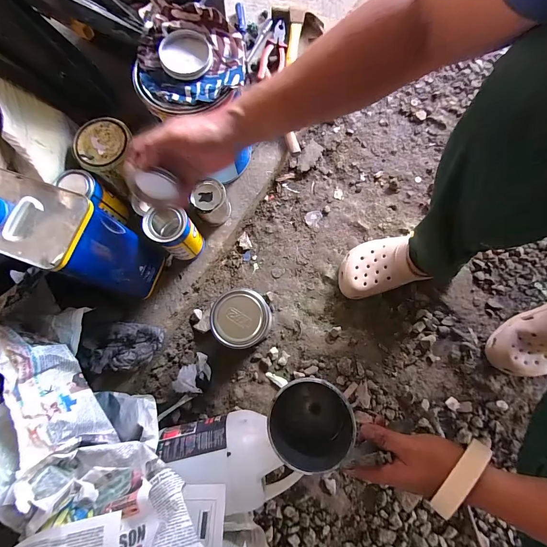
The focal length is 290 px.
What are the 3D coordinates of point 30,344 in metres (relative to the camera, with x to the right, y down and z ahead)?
(-0.361, 0.106, 0.442)

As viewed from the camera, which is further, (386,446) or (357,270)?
(357,270)

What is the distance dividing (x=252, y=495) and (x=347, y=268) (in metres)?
0.438

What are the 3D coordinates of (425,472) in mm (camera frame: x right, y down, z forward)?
(158, 207, 299)

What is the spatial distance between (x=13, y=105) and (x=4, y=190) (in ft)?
0.600

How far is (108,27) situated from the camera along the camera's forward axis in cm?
44.3

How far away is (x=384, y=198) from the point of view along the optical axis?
707 mm

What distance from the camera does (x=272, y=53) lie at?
27.72 inches

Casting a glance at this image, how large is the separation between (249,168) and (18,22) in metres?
0.425

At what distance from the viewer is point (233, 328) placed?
0.520m

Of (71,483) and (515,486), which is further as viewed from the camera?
(71,483)

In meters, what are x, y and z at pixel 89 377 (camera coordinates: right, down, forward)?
(-0.341, 0.194, 0.549)

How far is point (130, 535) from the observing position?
0.392 m

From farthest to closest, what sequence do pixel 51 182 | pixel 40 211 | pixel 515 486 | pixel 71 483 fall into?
1. pixel 51 182
2. pixel 71 483
3. pixel 40 211
4. pixel 515 486

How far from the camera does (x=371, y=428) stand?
0.341 meters

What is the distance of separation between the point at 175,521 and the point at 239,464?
109 millimetres

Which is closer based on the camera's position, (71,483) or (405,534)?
(71,483)

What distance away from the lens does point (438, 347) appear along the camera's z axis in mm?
630

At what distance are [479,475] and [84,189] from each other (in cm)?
67.0

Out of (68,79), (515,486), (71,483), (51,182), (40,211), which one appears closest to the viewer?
(515,486)

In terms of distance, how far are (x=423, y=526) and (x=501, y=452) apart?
22.0cm

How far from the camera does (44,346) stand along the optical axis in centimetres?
45.6

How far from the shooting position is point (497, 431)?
589mm
